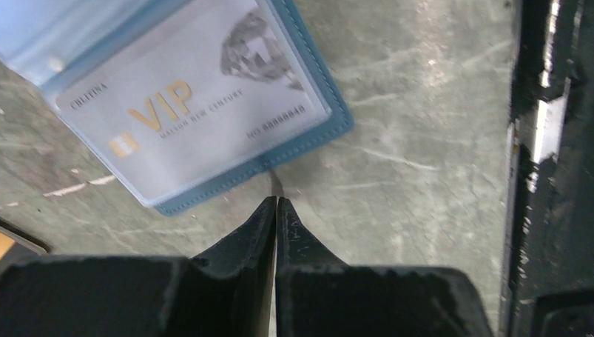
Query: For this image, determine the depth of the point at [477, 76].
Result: 12.5 centimetres.
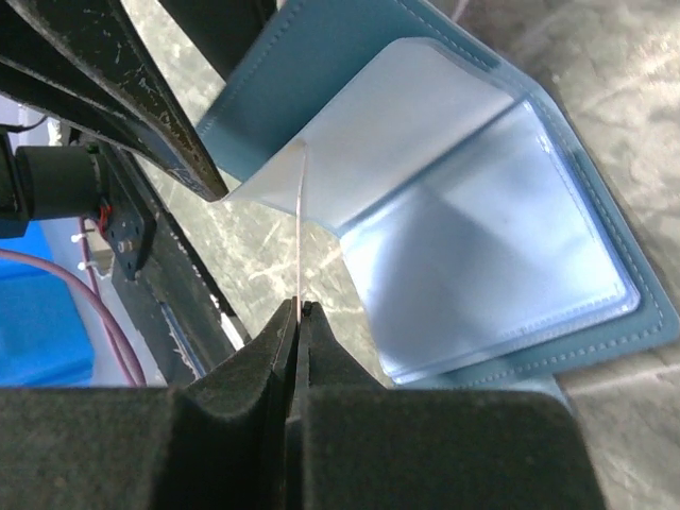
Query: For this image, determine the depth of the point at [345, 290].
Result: 22.1 centimetres.
